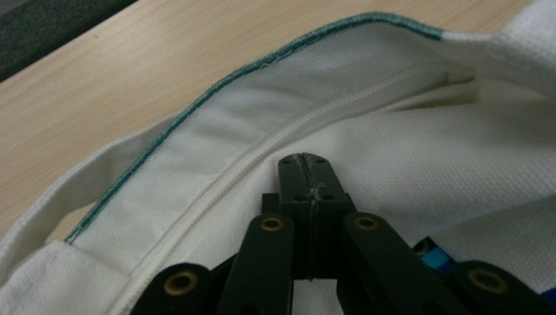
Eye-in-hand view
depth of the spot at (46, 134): 199 mm
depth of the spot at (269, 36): 211 mm
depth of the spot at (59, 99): 206 mm
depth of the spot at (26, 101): 207 mm
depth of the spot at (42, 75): 212 mm
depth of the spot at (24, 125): 202 mm
